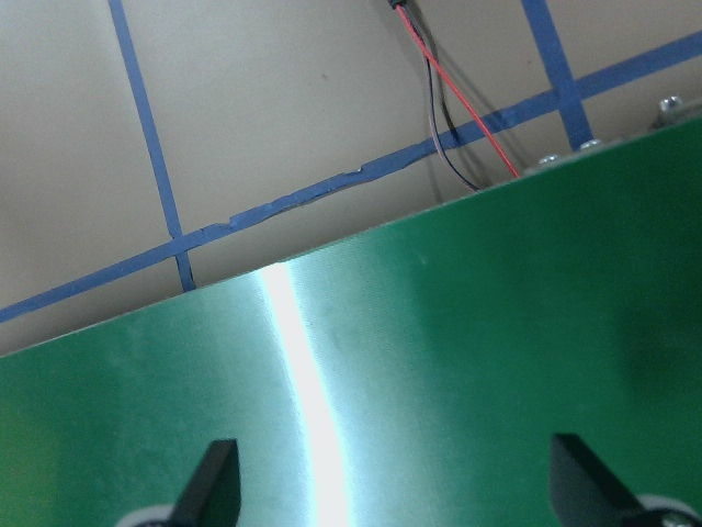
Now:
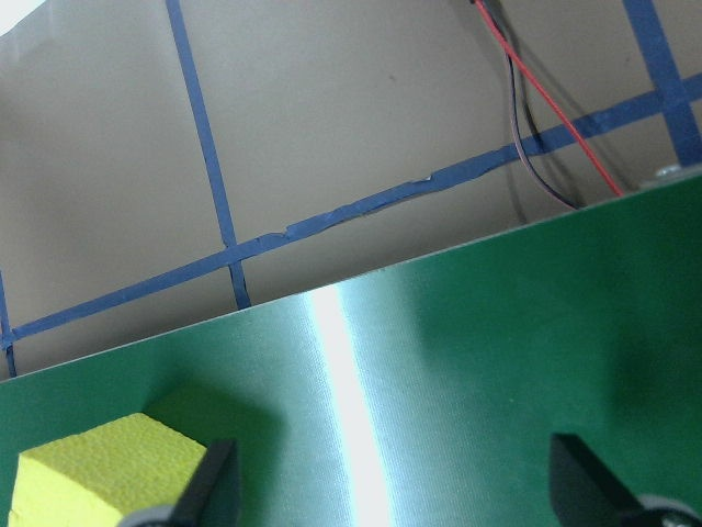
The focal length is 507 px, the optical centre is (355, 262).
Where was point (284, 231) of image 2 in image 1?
[228, 221]
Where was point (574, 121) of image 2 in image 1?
[484, 117]
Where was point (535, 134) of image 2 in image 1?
[452, 129]
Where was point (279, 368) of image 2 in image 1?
[219, 346]
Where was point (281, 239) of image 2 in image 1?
[224, 230]
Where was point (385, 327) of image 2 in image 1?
[313, 305]
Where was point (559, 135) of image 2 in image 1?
[472, 130]
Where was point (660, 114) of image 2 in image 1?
[557, 111]
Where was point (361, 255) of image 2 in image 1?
[299, 242]
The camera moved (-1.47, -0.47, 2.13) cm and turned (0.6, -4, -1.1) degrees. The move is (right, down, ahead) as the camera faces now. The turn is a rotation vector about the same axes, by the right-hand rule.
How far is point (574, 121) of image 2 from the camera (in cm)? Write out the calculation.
Match in image 1: (484, 117)
Lens distortion: small
Without the rotation = (484, 117) rotated by (-0.6, 4, 1.1) degrees = (525, 123)
Shift in x = 525 − 574 = -49 px
Pixels from centre = 525 − 355 = 170 px
Depth = (focal length × move right − pixels from centre × move ahead) ÷ shift = (507 × (-1.47) − 170 × 2.13) ÷ (-49) = (-745.29 − 362.1) ÷ (-49) = -1107.39 ÷ (-49) = 22.6 cm
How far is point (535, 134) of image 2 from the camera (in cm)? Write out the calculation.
Match in image 1: (452, 129)
Lens distortion: small
Without the rotation = (452, 129) rotated by (-0.6, 4, 1.1) degrees = (491, 135)
Shift in x = 491 − 535 = -44 px
Pixels from centre = 491 − 355 = 136 px
Depth = (focal length × move right − pixels from centre × move ahead) ÷ shift = (507 × (-1.47) − 136 × 2.13) ÷ (-44) = (-745.29 − 289.68) ÷ (-44) = -1034.97 ÷ (-44) = 23.5 cm
